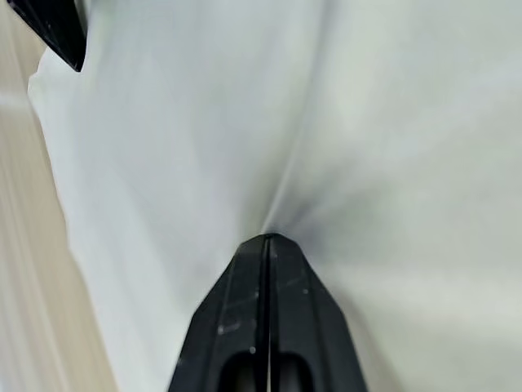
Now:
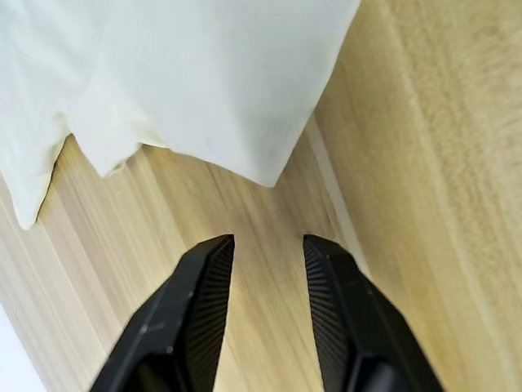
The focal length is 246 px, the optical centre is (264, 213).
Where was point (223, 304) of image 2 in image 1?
on the gripper
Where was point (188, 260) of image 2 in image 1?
on the gripper
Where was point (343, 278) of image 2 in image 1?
on the gripper
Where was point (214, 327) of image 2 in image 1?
on the gripper
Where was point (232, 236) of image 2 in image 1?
on the gripper
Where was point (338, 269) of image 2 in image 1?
on the gripper
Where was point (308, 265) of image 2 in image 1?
on the gripper
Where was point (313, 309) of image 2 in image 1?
on the gripper
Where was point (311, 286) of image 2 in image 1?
on the gripper
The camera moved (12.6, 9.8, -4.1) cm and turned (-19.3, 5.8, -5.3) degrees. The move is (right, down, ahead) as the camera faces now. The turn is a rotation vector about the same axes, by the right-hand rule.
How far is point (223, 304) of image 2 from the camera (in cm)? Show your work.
Same point in image 1: it moves with the camera, so can't triangulate
Depth by eye: about 8.3 cm
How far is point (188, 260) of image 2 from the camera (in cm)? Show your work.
Same point in image 1: it moves with the camera, so can't triangulate
Depth by eye: about 7.1 cm
